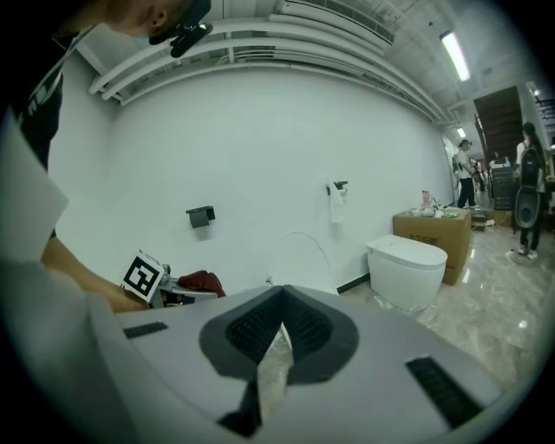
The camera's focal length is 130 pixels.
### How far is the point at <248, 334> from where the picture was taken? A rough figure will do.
6 cm.

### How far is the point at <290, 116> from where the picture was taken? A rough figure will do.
101 cm.

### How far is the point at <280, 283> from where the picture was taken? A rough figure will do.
71 cm.

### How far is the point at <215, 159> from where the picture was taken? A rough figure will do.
91 cm.

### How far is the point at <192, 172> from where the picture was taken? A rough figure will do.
88 cm.

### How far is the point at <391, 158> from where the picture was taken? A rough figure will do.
132 cm.

